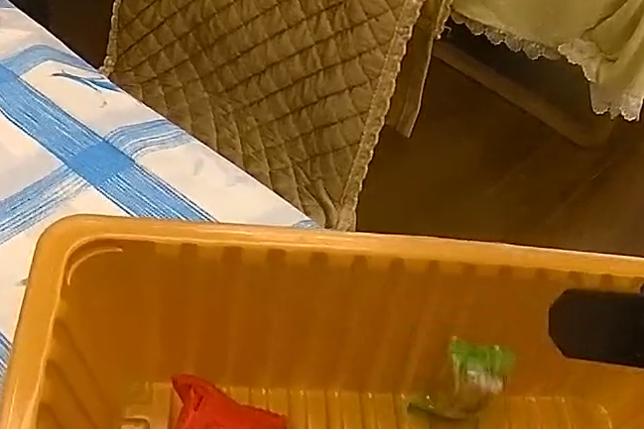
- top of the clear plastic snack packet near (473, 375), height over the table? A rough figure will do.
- 0.03 meters
